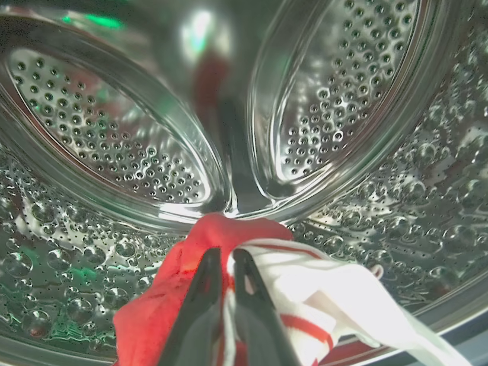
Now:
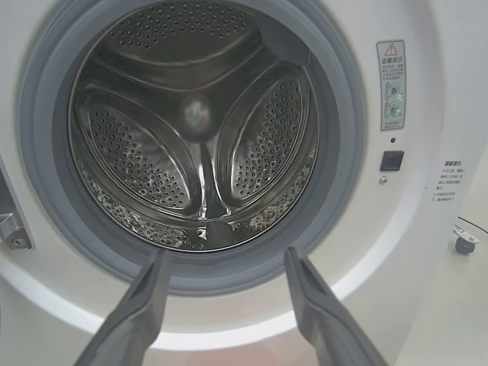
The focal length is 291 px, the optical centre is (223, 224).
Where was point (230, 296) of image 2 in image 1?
out of view
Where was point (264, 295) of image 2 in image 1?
out of view
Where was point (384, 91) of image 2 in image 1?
out of view
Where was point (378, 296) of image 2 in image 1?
out of view
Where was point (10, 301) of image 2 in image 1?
out of view
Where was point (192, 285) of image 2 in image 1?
out of view
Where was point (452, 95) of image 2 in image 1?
out of view
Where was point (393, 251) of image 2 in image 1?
out of view
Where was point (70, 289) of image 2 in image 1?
out of view
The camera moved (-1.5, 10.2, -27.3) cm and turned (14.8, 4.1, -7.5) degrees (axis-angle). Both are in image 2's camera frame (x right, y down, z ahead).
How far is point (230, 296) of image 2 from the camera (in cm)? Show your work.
Match in image 1: out of view, so can't triangulate
Estimated depth ~ 34.7 cm
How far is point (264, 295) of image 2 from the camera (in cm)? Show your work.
Match in image 1: out of view, so can't triangulate
Estimated depth ~ 35.1 cm
